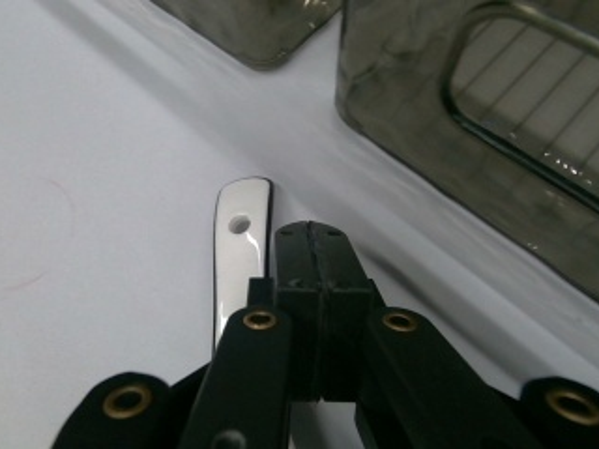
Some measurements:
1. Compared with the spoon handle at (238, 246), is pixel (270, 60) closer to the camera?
No.
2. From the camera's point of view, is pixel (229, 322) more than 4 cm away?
Yes.
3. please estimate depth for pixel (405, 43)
9.3 cm.
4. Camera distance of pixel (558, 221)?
9.7 cm.
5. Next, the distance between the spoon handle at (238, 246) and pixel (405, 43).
6.0 cm.
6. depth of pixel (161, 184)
12.9 cm.
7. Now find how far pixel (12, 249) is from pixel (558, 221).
15.3 cm.
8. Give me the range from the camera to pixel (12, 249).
12.2 cm.
